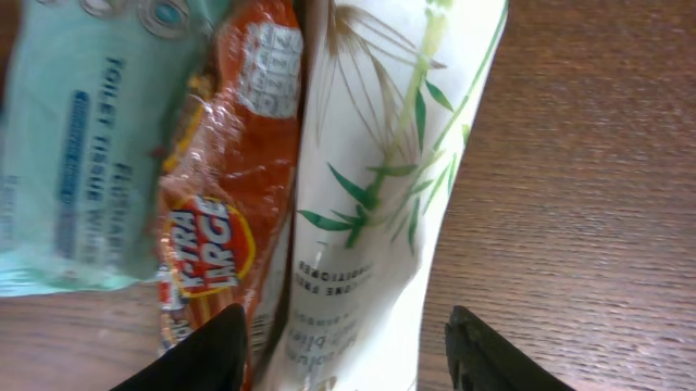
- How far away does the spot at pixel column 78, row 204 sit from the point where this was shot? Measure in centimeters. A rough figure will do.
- 11 centimeters
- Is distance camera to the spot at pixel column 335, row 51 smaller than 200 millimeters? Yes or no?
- yes
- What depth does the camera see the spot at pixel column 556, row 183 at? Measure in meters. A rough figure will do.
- 0.12 meters
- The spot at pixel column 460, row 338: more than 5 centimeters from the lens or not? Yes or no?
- yes
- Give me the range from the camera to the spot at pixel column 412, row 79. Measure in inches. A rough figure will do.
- 3 inches
